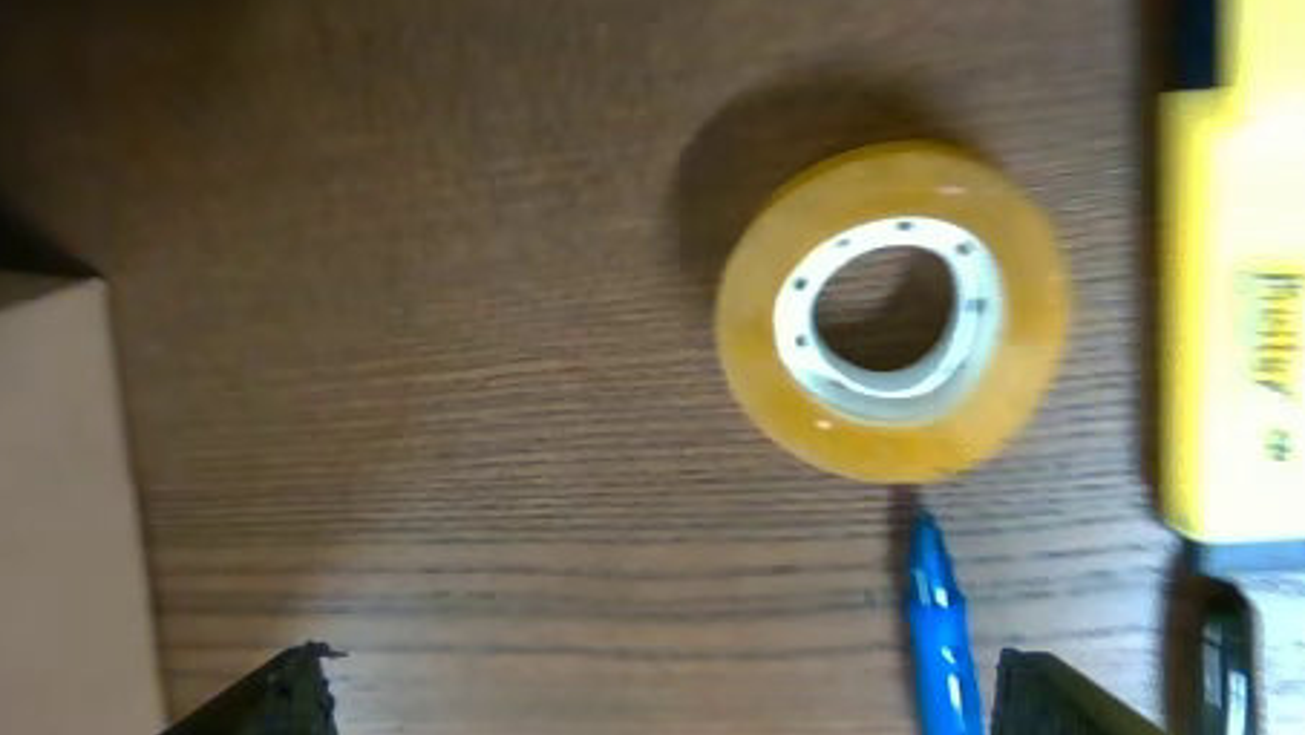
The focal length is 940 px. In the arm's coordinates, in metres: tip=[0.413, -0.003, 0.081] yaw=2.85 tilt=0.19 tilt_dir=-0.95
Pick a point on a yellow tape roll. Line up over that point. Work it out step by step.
Yellow tape roll: at (894, 428)
Where the gripper would land: (745, 395)
Error right in the picture ≈ 0.026 m
Error up in the picture ≈ 0.003 m
Picture right, in the arm's axes = (cos(yaw), sin(yaw)) = (cos(2.85), sin(2.85)) = (-0.958, 0.287)
Picture up, in the arm's axes = (-sin(yaw), cos(yaw)) = (-0.287, -0.958)
Move = error right × picture right + error up × picture up = 0.026 × (-0.958, 0.287) + 0.003 × (-0.287, -0.958) = (-0.026, 0.005) m
Goal = tip + move = (0.413, -0.003) + (-0.026, 0.005) = (0.387, 0.002) m
Distance to move = √((-0.026)² + 0.005²) = 0.026 m
Already lined up (within 0.02 m)? 0.026 ≥ 0.02, so no
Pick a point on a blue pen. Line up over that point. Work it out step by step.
Blue pen: at (931, 598)
Where the gripper would land: (745, 395)
Error right in the picture ≈ 0.037 m
Error up in the picture ≈ -0.036 m
Picture right, in the arm's axes = (cos(yaw), sin(yaw)) = (cos(2.85), sin(2.85)) = (-0.958, 0.287)
Picture up, in the arm's axes = (-sin(yaw), cos(yaw)) = (-0.287, -0.958)
Move = error right × picture right + error up × picture up = 0.037 × (-0.958, 0.287) + (-0.036) × (-0.287, -0.958) = (-0.025, 0.045) m
Goal = tip + move = (0.413, -0.003) + (-0.025, 0.045) = (0.388, 0.042) m
Distance to move = √((-0.025)² + 0.045²) = 0.051 m
Already lined up (within 0.02 m)? 0.051 ≥ 0.02, so no
